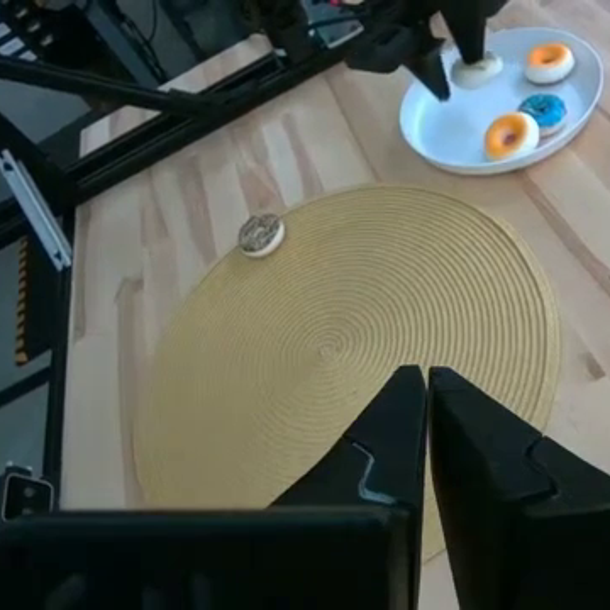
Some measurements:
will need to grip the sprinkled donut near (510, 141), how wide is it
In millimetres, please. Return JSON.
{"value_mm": 46}
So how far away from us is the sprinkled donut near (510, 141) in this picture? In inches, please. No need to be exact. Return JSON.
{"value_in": 19}
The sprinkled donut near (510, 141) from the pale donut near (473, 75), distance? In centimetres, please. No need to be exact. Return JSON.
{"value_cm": 8}
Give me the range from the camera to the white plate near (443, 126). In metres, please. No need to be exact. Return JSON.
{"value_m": 0.56}
